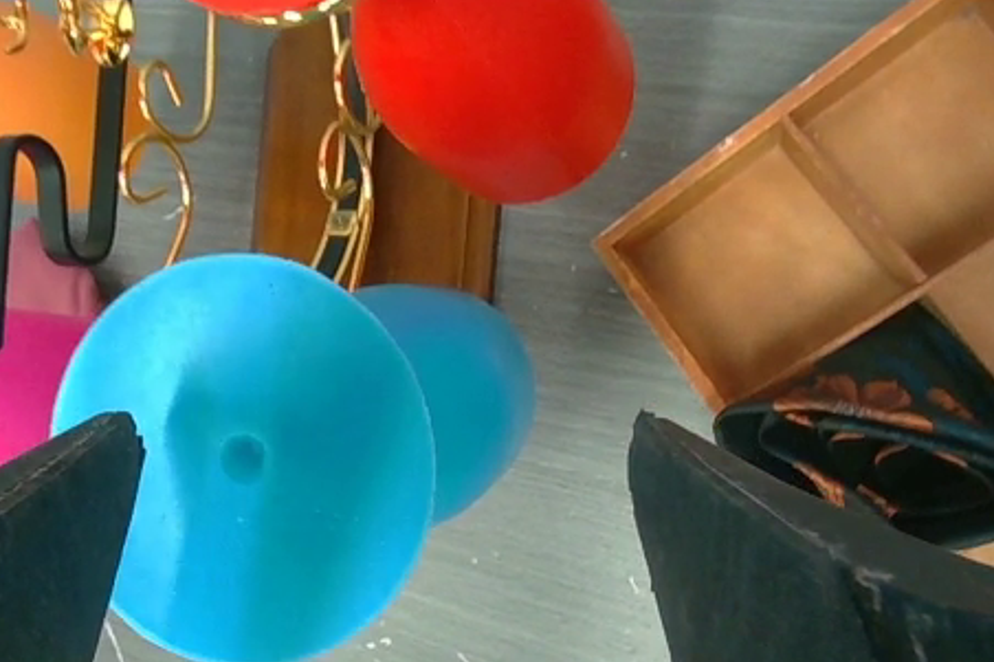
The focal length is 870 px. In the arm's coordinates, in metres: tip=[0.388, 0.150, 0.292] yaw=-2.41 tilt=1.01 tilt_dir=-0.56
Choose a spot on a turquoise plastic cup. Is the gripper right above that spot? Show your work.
Turquoise plastic cup: pixel (269, 394)
Spot straight below the gripper: (382, 432)
Error right in the image ≈ -0.019 m
Error up in the image ≈ 0.007 m
Image right, in the arm's axes = (cos(yaw), sin(yaw)) = (cos(-2.41), sin(-2.41)) = (-0.744, -0.668)
Image up, in the arm's axes = (-sin(yaw), cos(yaw)) = (0.668, -0.744)
Move = error right × image right + error up × image up = -0.019 × (-0.744, -0.668) + 0.007 × (0.668, -0.744) = (0.019, 0.007) m
Target = tip + move = (0.388, 0.150) + (0.019, 0.007) = (0.407, 0.157) m
Length of the move = √(0.019² + 0.007²) = 0.02025 m
Lined up (within 0.02 m)? 0.02025 ≥ 0.02, so no
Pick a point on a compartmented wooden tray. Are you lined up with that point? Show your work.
Compartmented wooden tray: pixel (935, 170)
Spot straight below the gripper: (382, 432)
Error right in the image ≈ 0.126 m
Error up in the image ≈ 0.097 m
Image right, in the arm's axes = (cos(yaw), sin(yaw)) = (cos(-2.41), sin(-2.41)) = (-0.744, -0.668)
Image up, in the arm's axes = (-sin(yaw), cos(yaw)) = (0.668, -0.744)
Move = error right × image right + error up × image up = 0.126 × (-0.744, -0.668) + 0.097 × (0.668, -0.744) = (-0.029, -0.156) m
Target = tip + move = (0.388, 0.150) + (-0.029, -0.156) = (0.359, -0.006) m
Length of the move = √((-0.029)² + (-0.156)²) = 0.159 m
Lined up (within 0.02 m)? 0.159 ≥ 0.02, so no
